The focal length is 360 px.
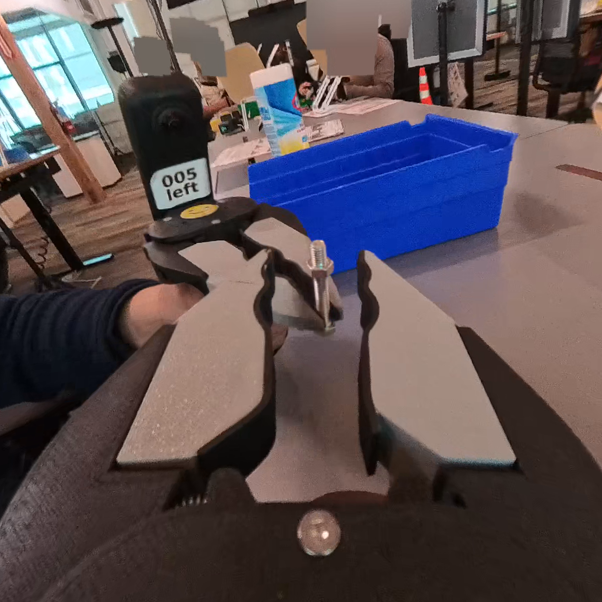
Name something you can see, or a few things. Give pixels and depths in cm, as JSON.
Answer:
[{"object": "bolt", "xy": [323, 299], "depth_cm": 14.8}, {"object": "blue bin", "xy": [399, 202], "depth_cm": 36.0}, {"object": "wipes canister", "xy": [277, 110], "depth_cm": 70.1}, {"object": "nut", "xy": [320, 266], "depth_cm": 13.9}]

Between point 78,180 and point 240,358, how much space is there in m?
5.541

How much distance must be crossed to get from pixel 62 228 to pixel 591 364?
490.6 centimetres

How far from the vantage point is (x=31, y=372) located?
358mm

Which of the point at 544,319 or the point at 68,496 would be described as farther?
the point at 544,319

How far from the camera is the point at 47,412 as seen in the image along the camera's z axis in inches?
17.02

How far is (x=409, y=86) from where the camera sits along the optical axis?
2.069m

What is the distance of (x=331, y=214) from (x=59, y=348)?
290mm

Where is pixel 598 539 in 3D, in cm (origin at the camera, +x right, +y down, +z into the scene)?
(4.4, 3.5, 5.2)

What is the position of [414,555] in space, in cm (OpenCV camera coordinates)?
(1.5, 3.4, 4.8)

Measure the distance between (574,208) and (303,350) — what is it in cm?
35.3

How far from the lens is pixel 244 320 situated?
0.316 ft

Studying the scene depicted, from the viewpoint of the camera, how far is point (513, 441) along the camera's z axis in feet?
0.214

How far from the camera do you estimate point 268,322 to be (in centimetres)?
11.5

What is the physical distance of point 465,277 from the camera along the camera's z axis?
343 mm

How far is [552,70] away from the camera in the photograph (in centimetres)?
231.6
